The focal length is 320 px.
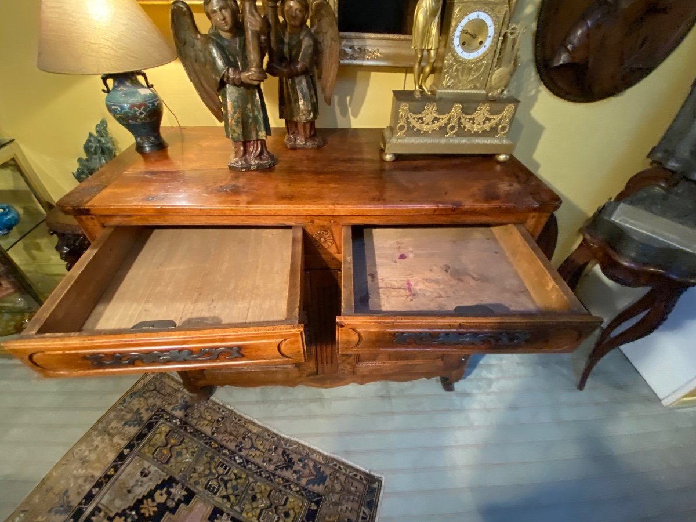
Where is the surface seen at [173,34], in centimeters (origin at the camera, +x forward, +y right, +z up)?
(72, -39, 51)

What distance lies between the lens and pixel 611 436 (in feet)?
3.79

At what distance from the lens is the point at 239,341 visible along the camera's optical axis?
0.57 m

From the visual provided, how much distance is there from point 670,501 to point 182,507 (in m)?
1.50

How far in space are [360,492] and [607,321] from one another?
129 centimetres

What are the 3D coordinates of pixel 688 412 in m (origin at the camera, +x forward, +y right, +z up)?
(1.23, 1.30, -0.58)

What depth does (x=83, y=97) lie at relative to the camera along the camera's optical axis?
3.47 ft

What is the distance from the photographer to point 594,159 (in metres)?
1.26

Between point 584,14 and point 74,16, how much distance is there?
1.30m

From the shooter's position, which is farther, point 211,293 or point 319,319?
point 319,319

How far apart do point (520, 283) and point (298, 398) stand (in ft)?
2.90

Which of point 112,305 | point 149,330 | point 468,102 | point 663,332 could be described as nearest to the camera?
point 149,330

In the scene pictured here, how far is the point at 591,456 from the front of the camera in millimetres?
1103

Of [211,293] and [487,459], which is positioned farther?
[487,459]

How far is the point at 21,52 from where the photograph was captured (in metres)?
0.98

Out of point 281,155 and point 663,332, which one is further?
point 663,332

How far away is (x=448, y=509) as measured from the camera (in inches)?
38.6

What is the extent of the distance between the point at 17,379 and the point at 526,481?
188cm

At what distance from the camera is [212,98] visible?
2.66ft

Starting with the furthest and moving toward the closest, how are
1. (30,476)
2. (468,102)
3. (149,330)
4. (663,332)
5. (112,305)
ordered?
(663,332)
(30,476)
(468,102)
(112,305)
(149,330)

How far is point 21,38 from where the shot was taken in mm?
963

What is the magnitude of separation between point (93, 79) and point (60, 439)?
1184 millimetres

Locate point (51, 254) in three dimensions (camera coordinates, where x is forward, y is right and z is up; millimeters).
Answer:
(1472, -1350, 30)
